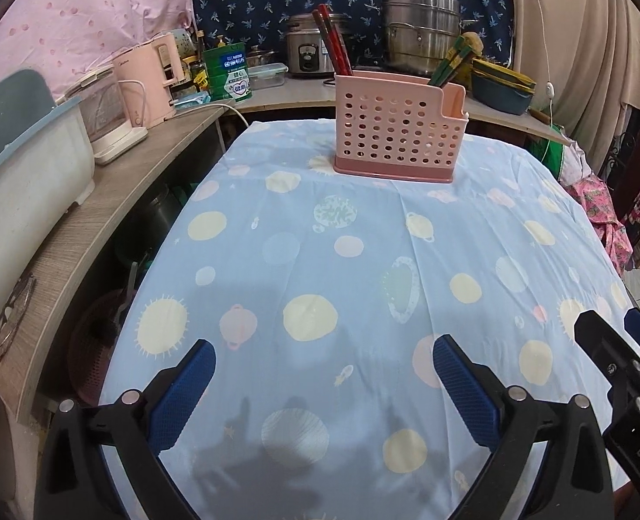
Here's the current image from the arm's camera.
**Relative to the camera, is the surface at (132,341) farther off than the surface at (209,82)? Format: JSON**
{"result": false}

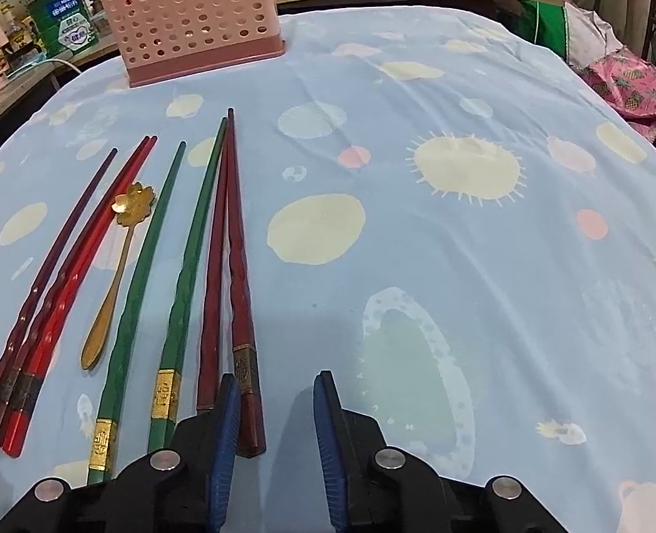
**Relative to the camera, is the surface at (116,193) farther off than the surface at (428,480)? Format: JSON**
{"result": true}

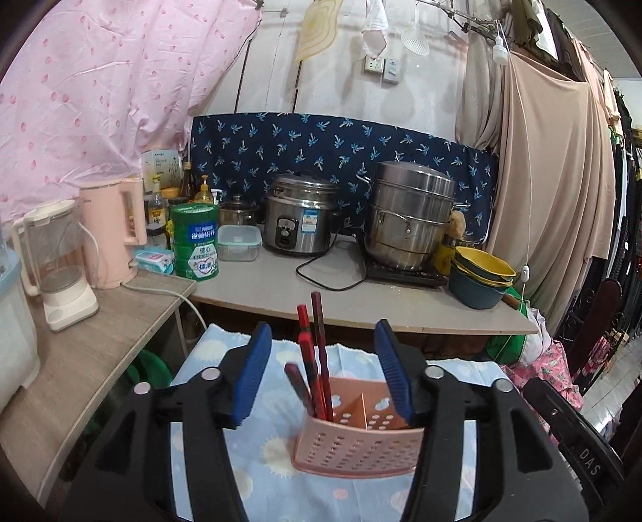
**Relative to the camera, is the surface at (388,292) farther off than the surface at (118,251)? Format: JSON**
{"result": true}

